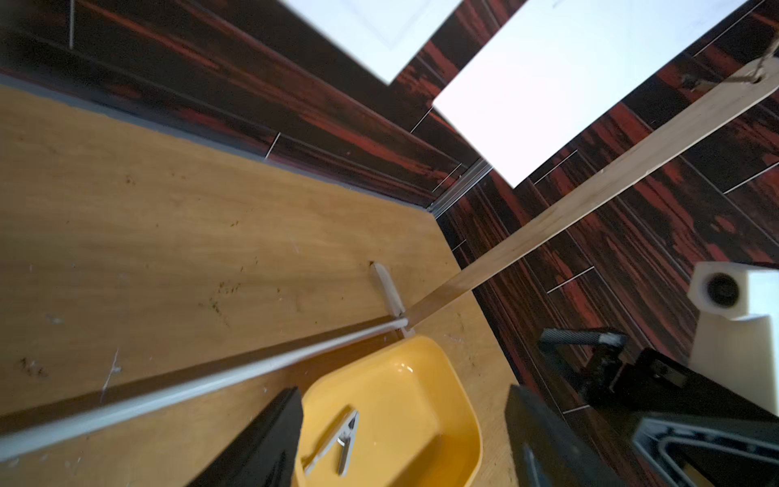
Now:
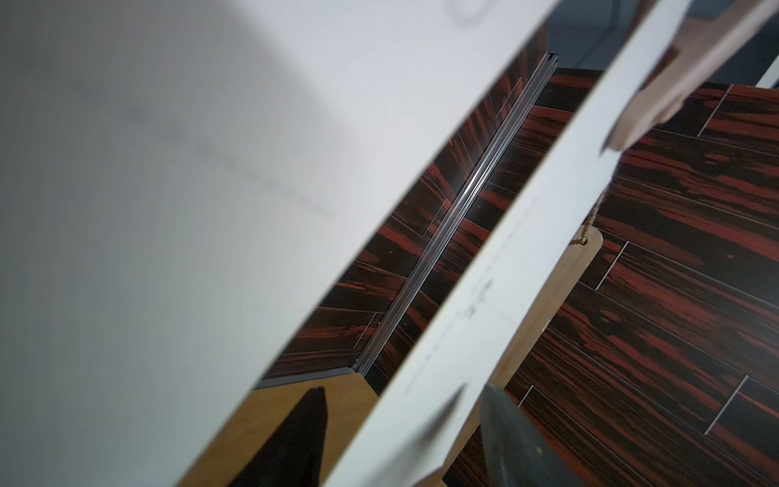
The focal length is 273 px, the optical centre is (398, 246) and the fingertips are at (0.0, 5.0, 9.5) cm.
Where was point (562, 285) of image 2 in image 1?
[695, 129]
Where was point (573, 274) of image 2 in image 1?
[715, 118]
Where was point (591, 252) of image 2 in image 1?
[756, 95]
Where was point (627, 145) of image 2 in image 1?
out of view
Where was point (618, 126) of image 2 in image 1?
out of view
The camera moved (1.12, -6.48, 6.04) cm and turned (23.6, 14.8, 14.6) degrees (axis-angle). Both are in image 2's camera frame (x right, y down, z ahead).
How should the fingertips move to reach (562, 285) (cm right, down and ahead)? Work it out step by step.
In image 1: (695, 129)
Lens distortion: small, but non-square pixels can throw off triangulation
Estimated depth ≈ 24.8 cm
Right of the camera ≈ 14.8 cm
Down from the camera ≈ 3.3 cm
From the fingertips = (right, down, depth) − fingertips = (14.8, 3.3, 24.8) − (0.0, 5.0, 9.5) = (14.8, -1.7, 15.3) cm
Would the fingertips close on that exact spot? no
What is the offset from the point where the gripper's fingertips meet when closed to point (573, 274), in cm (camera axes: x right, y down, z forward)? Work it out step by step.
In image 1: (715, 118)
Lens distortion: small, but non-square pixels can throw off triangulation
Estimated depth ≈ 24.6 cm
Right of the camera ≈ 15.6 cm
Down from the camera ≈ 2.3 cm
From the fingertips = (right, down, depth) − fingertips = (15.6, 2.3, 24.6) − (0.0, 5.0, 9.5) = (15.6, -2.7, 15.1) cm
Would the fingertips close on that exact spot? no
